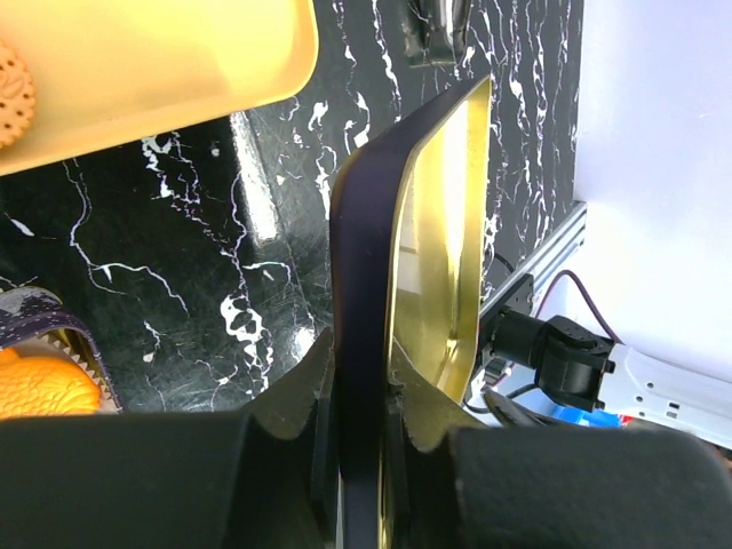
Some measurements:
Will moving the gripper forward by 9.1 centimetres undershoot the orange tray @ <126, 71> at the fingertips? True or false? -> True
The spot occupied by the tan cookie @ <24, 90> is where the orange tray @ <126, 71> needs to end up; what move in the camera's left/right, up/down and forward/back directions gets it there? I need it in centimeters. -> Left: 2.3 centimetres / down: 2.4 centimetres / back: 3.4 centimetres
